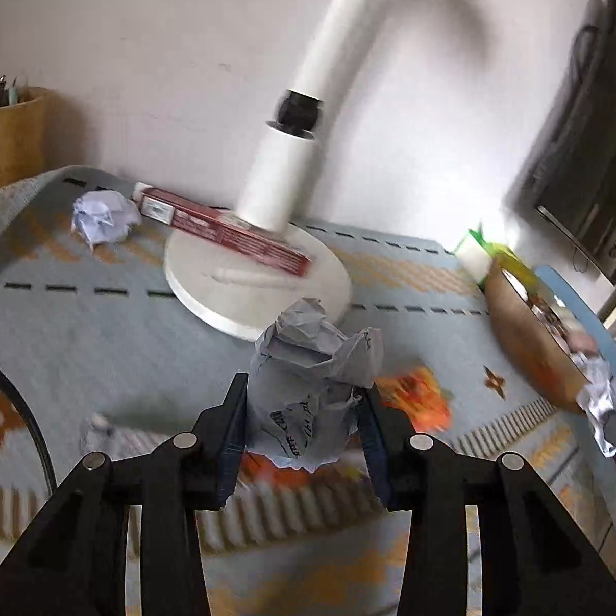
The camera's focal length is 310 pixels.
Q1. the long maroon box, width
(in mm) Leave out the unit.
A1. 28

